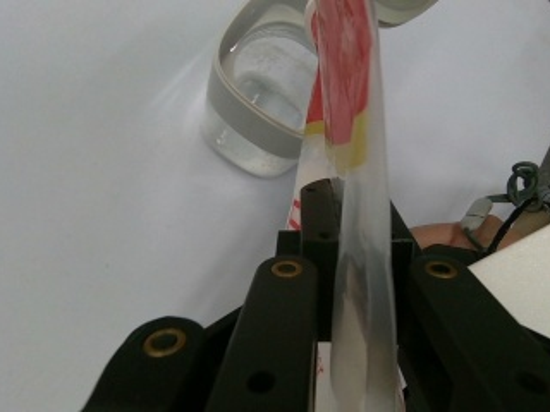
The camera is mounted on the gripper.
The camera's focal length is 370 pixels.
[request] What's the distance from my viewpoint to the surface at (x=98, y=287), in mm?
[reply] 245 millimetres
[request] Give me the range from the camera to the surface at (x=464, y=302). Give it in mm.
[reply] 63 millimetres
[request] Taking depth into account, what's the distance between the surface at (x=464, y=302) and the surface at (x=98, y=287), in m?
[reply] 0.235 metres
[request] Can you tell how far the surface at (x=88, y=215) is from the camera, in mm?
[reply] 248 millimetres
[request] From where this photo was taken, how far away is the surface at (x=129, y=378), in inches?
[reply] 2.2 inches
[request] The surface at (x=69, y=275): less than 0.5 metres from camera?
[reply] Yes
